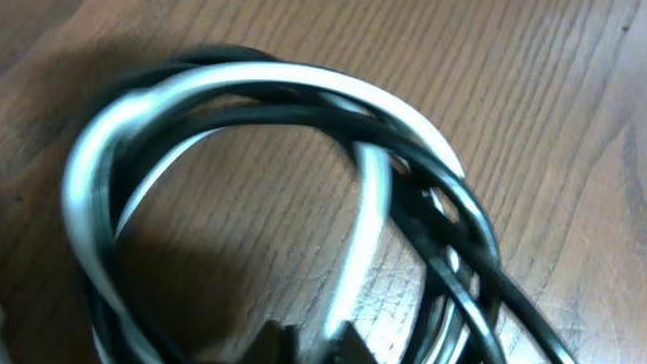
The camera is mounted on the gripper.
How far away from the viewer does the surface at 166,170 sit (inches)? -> 4.6
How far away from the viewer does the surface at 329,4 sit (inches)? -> 5.6
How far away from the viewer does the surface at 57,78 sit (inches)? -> 4.4
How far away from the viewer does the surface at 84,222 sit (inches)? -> 4.1
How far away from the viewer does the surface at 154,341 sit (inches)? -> 4.1
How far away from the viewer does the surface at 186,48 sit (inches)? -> 4.9
